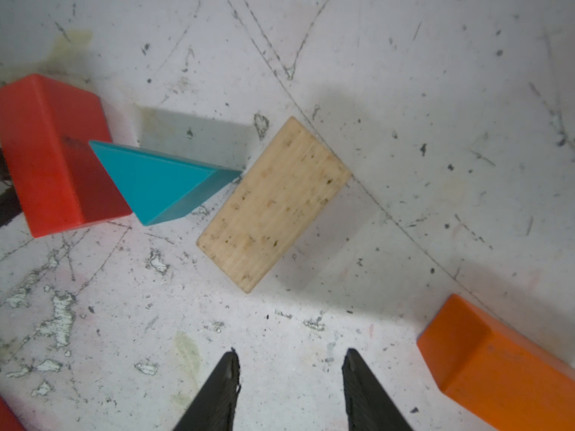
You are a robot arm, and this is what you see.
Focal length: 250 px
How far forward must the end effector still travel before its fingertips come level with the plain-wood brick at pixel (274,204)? roughly 2.5 centimeters
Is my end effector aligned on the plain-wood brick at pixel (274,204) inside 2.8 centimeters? no
